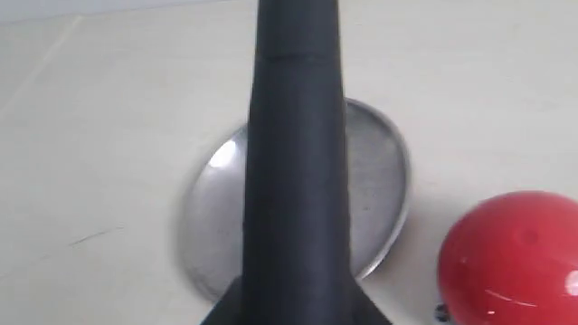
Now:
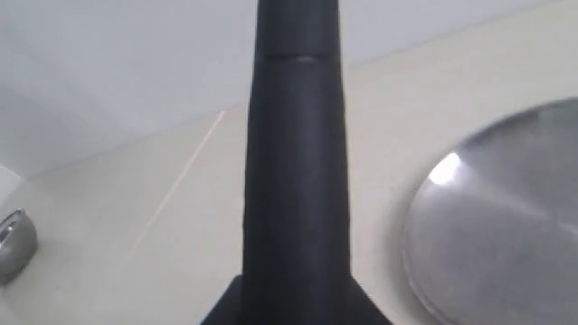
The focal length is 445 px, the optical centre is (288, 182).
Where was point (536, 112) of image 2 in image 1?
hidden
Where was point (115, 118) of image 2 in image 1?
out of view
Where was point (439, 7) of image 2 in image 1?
out of view
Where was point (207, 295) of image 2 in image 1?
[28, 219]
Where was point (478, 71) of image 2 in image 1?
hidden
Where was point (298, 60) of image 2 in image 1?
moved
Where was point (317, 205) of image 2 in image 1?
moved
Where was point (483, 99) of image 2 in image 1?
hidden
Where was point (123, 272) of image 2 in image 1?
out of view
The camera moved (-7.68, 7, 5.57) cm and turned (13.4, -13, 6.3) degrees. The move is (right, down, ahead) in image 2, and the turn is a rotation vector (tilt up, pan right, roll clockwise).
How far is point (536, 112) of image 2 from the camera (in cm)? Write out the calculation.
In image 1: hidden, so can't triangulate
Depth ≈ 35.2 cm
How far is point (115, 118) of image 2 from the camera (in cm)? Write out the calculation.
In image 1: out of view, so can't triangulate
Depth ≈ 101.2 cm
